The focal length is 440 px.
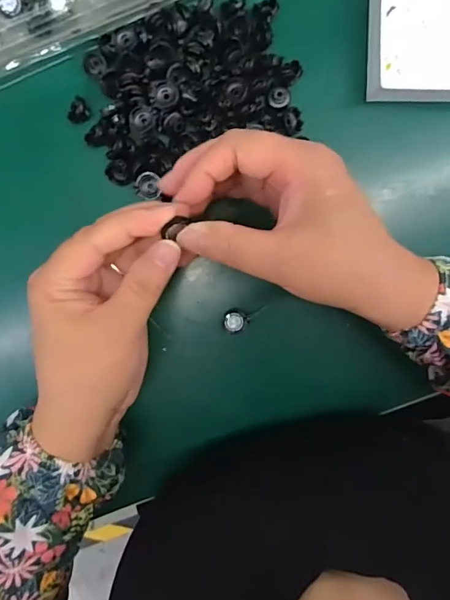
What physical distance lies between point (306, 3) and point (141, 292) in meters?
0.213

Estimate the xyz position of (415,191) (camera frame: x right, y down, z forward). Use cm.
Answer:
(12.7, -7.2, 29.2)

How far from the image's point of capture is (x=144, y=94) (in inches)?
10.50

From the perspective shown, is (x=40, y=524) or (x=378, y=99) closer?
(x=40, y=524)

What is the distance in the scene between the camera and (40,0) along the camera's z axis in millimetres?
257

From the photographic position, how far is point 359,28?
0.274 metres

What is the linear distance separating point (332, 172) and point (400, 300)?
0.234 ft

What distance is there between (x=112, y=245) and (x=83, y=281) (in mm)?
25

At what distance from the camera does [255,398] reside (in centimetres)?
32.0

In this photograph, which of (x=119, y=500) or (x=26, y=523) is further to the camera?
(x=119, y=500)

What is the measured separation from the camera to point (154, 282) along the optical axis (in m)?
0.210

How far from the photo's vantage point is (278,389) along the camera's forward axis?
32.2cm

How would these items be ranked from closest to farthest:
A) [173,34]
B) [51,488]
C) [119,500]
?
[51,488] → [173,34] → [119,500]

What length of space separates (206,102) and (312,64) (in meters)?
0.072

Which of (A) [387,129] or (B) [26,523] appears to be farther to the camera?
(A) [387,129]

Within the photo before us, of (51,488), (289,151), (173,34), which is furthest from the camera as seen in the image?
(173,34)

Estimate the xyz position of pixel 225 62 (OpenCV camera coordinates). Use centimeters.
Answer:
(0.0, -14.6, 26.9)

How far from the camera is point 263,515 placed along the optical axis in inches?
11.99

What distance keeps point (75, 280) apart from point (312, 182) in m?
0.120

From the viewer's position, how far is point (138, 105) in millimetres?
266

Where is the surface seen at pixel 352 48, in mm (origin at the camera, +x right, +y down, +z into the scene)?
(80, -157, 275)

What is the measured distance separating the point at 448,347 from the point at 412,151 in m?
0.141

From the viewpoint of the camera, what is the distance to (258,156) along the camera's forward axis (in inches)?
7.88
